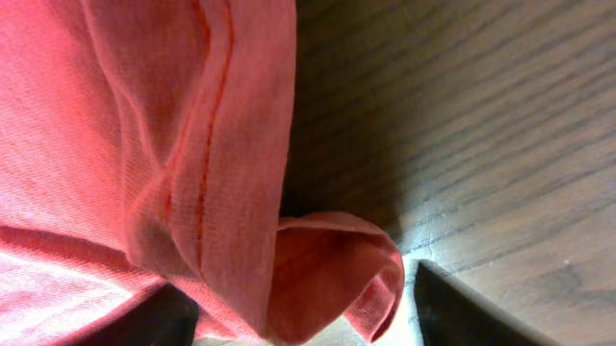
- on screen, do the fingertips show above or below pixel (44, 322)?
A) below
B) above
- B
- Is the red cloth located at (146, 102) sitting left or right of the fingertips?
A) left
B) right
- A
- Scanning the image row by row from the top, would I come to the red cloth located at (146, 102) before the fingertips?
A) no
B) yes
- B
